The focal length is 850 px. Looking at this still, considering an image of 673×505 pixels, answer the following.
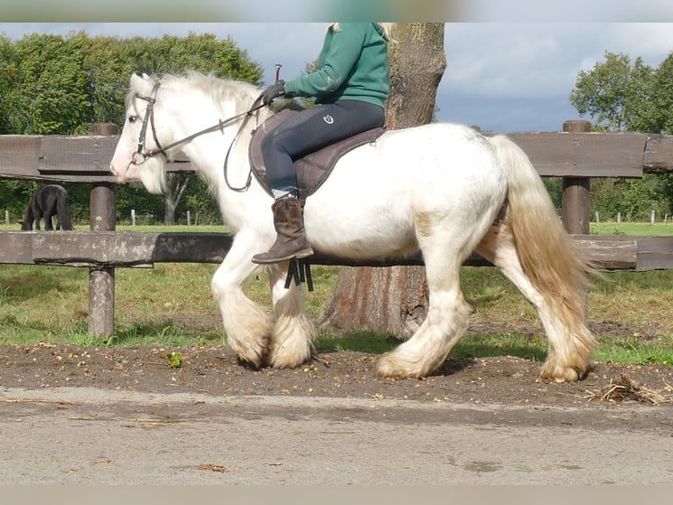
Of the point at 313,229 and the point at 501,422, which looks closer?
the point at 501,422

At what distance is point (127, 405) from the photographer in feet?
16.6

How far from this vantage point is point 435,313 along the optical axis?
6.01 metres

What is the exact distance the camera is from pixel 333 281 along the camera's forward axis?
13.5 m

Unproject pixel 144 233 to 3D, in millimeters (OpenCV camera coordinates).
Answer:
(-1731, -172, 7706)

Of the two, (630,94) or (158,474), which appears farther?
(630,94)

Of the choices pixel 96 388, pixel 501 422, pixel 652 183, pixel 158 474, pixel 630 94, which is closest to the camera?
pixel 158 474

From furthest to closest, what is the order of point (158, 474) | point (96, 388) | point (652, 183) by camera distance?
point (652, 183) > point (96, 388) > point (158, 474)

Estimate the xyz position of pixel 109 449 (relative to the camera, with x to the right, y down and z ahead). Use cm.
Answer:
(-104, 91, 392)

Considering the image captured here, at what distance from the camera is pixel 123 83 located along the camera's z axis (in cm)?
5670

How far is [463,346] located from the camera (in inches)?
318

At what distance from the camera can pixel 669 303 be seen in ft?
38.0

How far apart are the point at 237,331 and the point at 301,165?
1292 mm

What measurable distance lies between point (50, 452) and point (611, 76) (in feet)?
247

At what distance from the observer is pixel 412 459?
3787 mm

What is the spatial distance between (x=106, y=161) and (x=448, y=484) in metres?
5.45

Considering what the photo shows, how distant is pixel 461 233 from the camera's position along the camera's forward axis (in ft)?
19.3

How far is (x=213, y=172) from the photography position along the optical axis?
21.6 feet

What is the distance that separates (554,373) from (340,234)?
1.80 metres

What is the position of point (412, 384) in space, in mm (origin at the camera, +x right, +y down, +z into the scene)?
(517, 898, 5802)

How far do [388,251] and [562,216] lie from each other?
2.23 m

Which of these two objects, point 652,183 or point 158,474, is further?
point 652,183

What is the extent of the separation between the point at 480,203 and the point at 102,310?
3.99 metres
